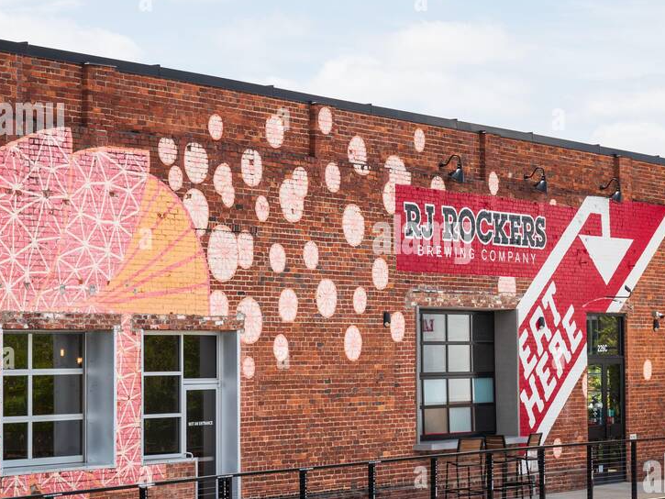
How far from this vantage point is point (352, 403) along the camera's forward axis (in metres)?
22.7

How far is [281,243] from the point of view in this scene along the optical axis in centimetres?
2173

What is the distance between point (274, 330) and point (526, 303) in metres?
6.23

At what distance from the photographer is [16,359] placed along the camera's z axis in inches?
734

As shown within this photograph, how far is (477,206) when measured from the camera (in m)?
25.3

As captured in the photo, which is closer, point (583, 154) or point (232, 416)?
point (232, 416)

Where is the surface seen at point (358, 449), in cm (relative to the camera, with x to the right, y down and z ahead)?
(39, 307, 2272)

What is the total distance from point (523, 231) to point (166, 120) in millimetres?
8279

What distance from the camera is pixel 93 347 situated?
1954cm

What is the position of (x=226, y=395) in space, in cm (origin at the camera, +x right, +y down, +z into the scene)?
(-150, 207, 2099)

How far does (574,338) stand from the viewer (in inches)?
1061

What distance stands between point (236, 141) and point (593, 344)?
9.48 meters

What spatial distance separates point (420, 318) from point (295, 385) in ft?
11.3

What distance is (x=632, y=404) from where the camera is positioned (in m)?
28.2

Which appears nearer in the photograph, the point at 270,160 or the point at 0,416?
the point at 0,416

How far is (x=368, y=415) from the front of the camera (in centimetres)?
2297

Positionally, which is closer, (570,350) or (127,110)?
(127,110)

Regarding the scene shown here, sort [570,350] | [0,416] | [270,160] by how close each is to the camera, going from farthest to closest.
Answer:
[570,350] > [270,160] > [0,416]

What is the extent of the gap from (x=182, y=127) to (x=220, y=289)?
230 centimetres

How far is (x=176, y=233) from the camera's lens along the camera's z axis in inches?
794

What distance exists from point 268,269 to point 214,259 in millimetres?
1116

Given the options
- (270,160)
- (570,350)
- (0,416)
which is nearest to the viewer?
(0,416)

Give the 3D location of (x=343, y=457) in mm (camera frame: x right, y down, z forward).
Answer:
(166, 3161, 22450)
